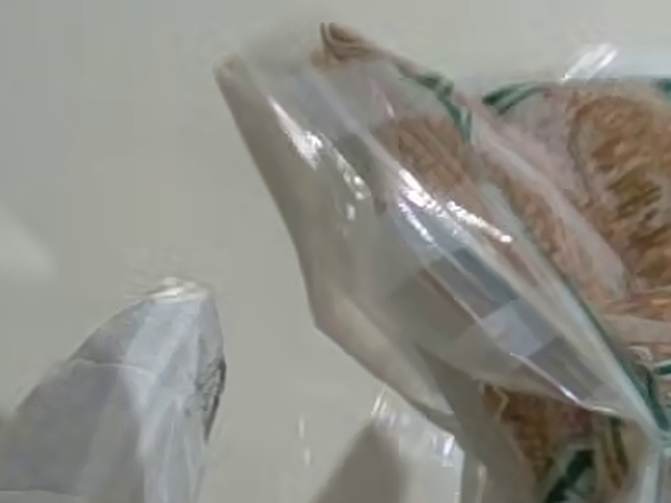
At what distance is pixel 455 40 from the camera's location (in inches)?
11.90

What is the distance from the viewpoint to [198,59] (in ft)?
0.963

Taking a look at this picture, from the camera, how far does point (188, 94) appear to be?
0.951 ft

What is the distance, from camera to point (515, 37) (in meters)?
0.304
